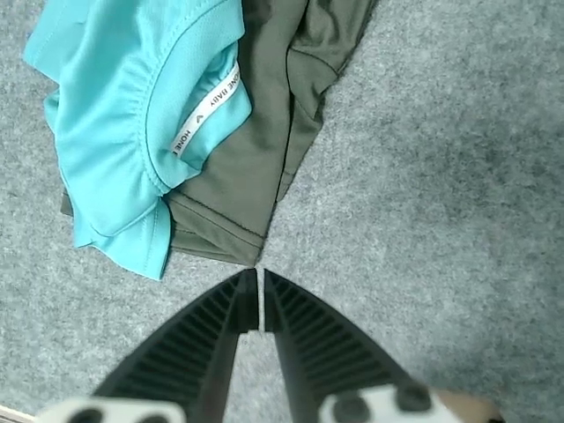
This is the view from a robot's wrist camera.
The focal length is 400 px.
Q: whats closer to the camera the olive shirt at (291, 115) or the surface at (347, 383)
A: The closer one is the surface at (347, 383).
